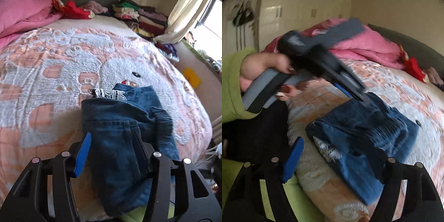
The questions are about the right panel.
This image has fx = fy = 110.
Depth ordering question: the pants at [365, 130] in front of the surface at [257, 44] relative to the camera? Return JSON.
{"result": true}
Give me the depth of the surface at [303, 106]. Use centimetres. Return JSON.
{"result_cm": 27.2}
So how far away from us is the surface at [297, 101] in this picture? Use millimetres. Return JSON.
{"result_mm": 287}
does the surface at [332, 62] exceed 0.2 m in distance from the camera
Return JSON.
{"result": false}
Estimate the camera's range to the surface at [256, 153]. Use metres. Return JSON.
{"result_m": 0.151}
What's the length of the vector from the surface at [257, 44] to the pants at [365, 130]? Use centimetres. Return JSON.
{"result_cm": 229.5}
